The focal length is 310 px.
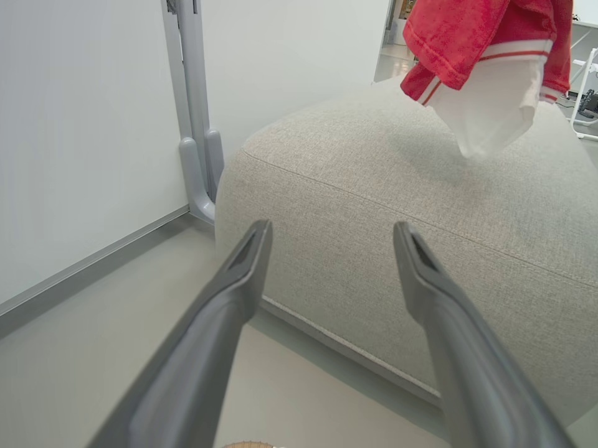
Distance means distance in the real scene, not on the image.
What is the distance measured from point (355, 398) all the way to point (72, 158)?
1.797 feet

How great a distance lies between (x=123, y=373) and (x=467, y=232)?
0.50 metres

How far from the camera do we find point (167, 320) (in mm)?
539

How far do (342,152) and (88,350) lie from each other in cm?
48.3

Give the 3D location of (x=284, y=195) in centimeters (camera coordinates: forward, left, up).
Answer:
(37.2, 1.7, 3.4)

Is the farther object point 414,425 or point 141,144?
point 141,144

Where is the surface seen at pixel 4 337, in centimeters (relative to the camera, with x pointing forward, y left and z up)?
(48.8, 45.5, -17.6)

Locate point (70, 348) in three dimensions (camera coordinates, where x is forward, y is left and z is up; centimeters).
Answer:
(48.5, 34.9, -19.1)

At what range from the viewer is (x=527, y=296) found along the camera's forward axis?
0.865 ft

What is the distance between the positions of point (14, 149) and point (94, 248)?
0.20 metres

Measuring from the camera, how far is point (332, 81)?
0.99 metres

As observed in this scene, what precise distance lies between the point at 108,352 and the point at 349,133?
48.8 cm

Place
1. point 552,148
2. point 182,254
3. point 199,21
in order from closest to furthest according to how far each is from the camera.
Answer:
point 552,148
point 199,21
point 182,254

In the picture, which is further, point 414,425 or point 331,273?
point 414,425

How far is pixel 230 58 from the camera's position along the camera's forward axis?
627 millimetres

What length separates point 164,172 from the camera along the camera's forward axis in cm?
61.0

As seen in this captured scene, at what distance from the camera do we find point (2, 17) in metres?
0.34

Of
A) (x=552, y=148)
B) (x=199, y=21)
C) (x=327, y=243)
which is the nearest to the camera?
(x=327, y=243)

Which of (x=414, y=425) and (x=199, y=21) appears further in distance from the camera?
(x=199, y=21)

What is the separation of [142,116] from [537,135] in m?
0.66

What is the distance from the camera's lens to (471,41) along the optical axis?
0.24 m

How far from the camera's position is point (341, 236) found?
1.119 ft

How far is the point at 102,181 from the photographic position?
20.21 inches
